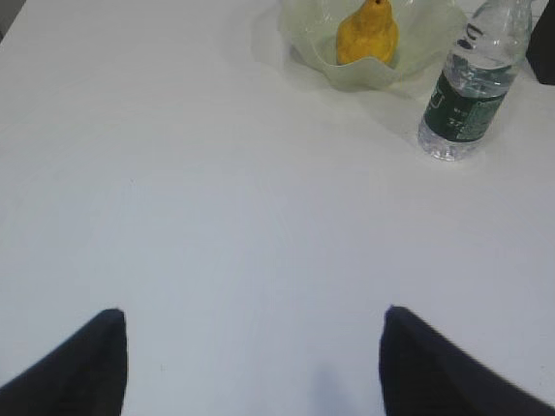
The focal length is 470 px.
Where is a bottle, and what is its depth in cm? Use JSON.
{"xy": [484, 58], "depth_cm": 39.6}
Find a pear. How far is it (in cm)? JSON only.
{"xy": [368, 33], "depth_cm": 51.3}
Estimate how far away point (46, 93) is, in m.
0.527
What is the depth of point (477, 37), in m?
0.393
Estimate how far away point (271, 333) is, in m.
0.362
